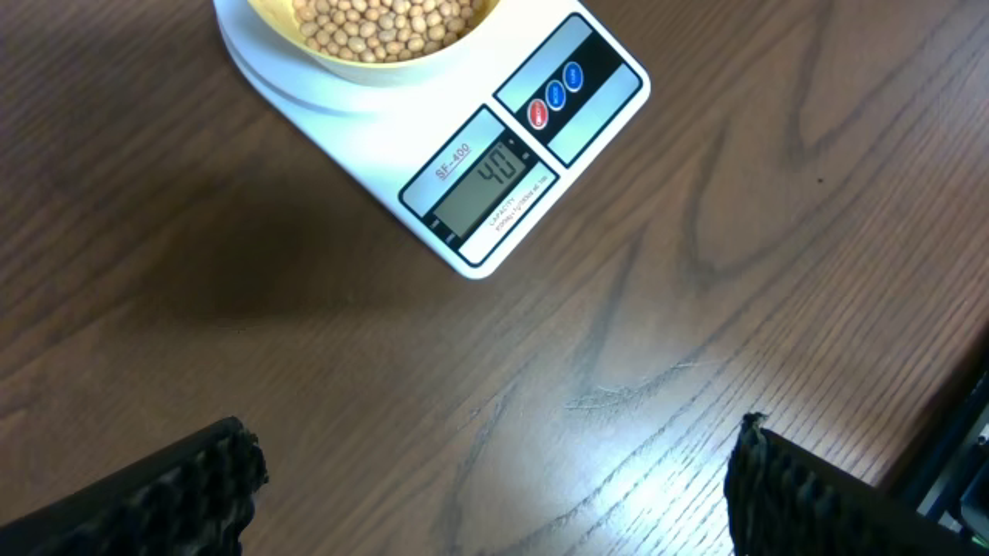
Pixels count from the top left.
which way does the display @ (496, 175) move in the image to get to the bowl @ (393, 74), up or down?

Up

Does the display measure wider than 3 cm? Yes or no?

No

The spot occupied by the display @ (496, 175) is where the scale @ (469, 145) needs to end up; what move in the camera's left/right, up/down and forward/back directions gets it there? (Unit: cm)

1.4 cm right, 1.5 cm down, 0.2 cm forward

